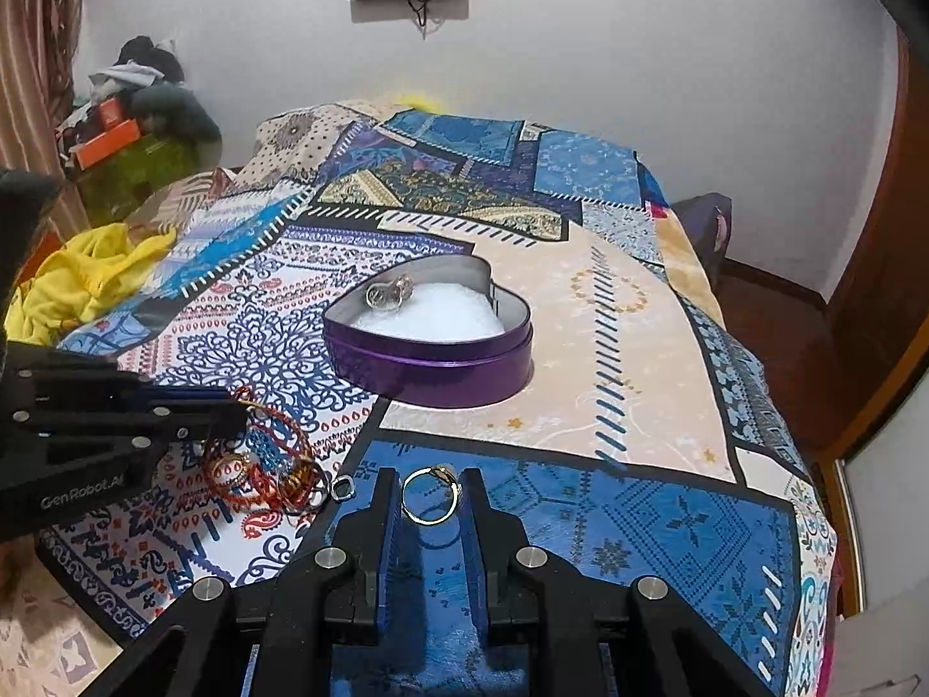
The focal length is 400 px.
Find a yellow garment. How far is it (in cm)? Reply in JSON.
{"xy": [98, 268], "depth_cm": 48.3}
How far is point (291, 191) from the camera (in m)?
0.516
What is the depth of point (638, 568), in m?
0.110
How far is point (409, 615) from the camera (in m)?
0.114
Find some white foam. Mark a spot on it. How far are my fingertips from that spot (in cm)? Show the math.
Where the fingertips would meet: at (425, 493), depth: about 12.9 cm
White foam: at (440, 311), depth: about 21.1 cm
Ahead = object depth - fingertip depth = 21.1 - 12.9 = 8.2 cm
Right of the fingertips: about 0.9 cm
Down from the fingertips: about -7.5 cm
Distance = sqrt(ahead^2 + right^2 + down^2) = sqrt(8.2^2 + 0.9^2 + (-7.5)^2) = 11.1 cm
